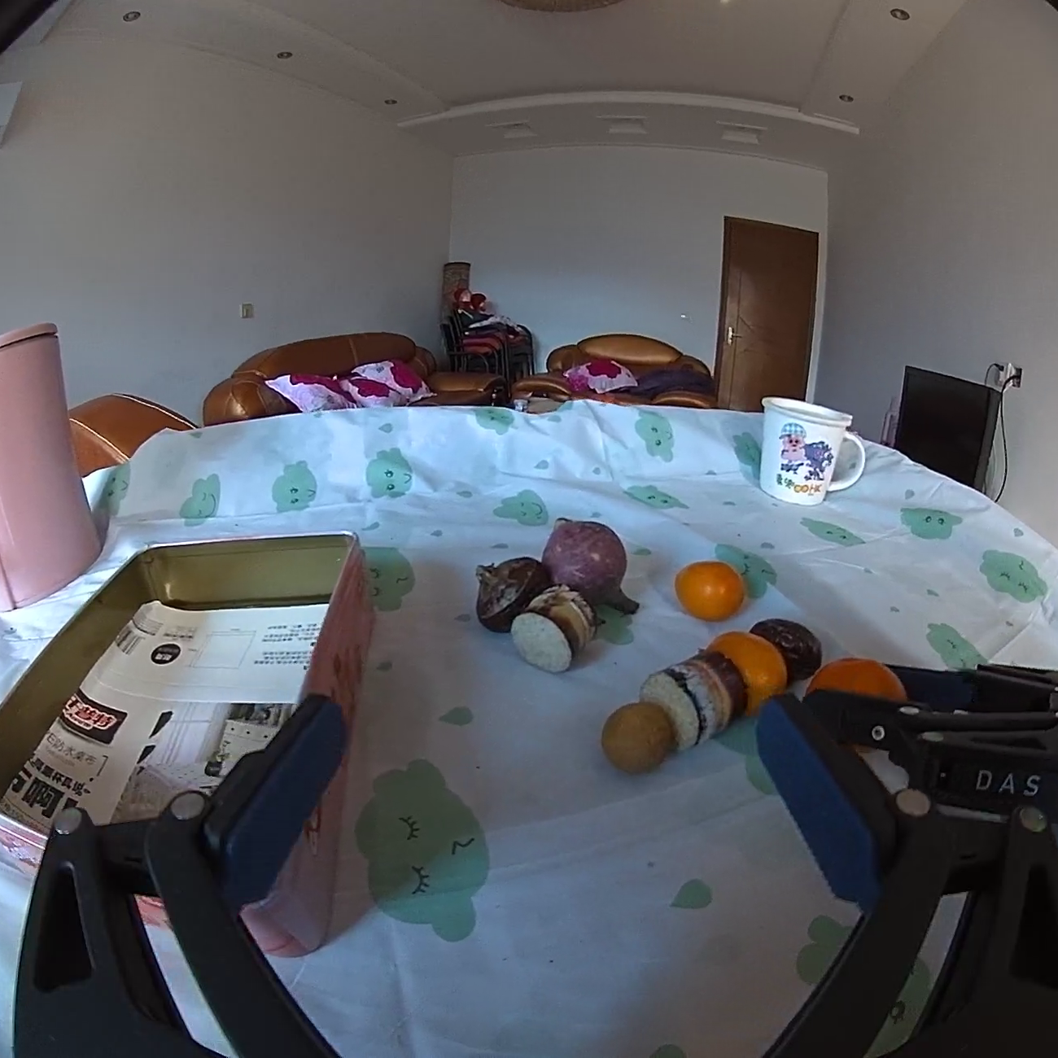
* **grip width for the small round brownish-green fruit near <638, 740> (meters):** 0.027
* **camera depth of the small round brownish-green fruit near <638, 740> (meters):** 0.168
